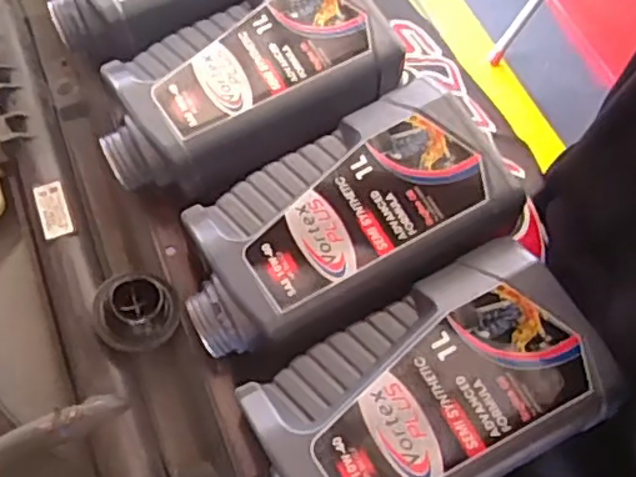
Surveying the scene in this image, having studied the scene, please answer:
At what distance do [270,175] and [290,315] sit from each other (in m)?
0.106

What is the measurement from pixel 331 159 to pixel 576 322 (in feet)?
0.609

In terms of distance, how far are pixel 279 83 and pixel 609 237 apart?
0.766ft

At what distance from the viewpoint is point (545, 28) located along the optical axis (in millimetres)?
1783

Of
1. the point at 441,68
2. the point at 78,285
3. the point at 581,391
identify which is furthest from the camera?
the point at 441,68

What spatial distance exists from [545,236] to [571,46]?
1.442m

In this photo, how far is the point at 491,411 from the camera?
1.234ft

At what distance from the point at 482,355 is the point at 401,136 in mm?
149

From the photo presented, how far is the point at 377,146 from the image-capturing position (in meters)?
0.450

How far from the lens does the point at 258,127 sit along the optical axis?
0.481 m

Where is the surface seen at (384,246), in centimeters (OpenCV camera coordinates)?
(4.0, 0.5, 42.5)

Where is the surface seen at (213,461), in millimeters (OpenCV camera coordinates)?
(-65, 138, 429)

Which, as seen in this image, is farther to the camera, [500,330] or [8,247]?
[8,247]

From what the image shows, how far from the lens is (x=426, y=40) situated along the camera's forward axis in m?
0.590

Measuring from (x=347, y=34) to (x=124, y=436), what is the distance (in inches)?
12.12

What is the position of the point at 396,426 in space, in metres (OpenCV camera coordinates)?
(0.043, 0.102, 0.378)

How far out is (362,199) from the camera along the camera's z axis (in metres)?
0.438

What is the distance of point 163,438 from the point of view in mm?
430

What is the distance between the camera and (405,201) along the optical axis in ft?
1.424

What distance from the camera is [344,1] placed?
504 mm

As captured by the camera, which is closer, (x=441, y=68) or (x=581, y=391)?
(x=581, y=391)

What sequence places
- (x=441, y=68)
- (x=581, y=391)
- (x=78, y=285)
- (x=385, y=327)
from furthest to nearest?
1. (x=441, y=68)
2. (x=78, y=285)
3. (x=385, y=327)
4. (x=581, y=391)

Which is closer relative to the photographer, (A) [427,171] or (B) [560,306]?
(B) [560,306]
